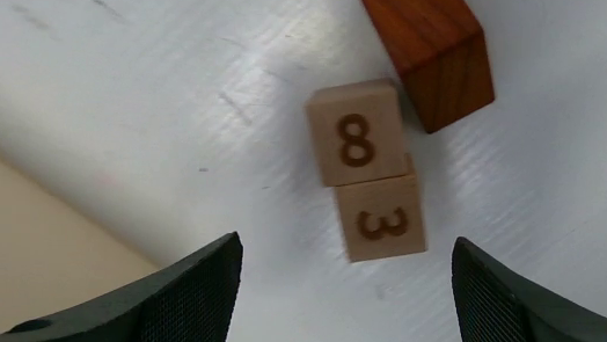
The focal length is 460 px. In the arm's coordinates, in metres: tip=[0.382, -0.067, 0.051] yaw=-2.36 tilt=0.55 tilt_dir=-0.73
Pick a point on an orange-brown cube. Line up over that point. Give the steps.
Orange-brown cube: at (428, 39)
Spot straight below the gripper: (347, 228)
Error right in the image ≈ 0.025 m
Error up in the image ≈ 0.064 m
Image right, in the arm's axes = (cos(yaw), sin(yaw)) = (cos(-2.36), sin(-2.36)) = (-0.710, -0.704)
Image up, in the arm's axes = (-sin(yaw), cos(yaw)) = (0.704, -0.710)
Move = error right × image right + error up × image up = 0.025 × (-0.710, -0.704) + 0.064 × (0.704, -0.710) = (0.027, -0.063) m
Target = tip + move = (0.382, -0.067) + (0.027, -0.063) = (0.409, -0.130) m
Distance to move = √(0.027² + (-0.063)²) = 0.069 m
Lined up already (within 0.02 m)? 0.069 ≥ 0.02, so no
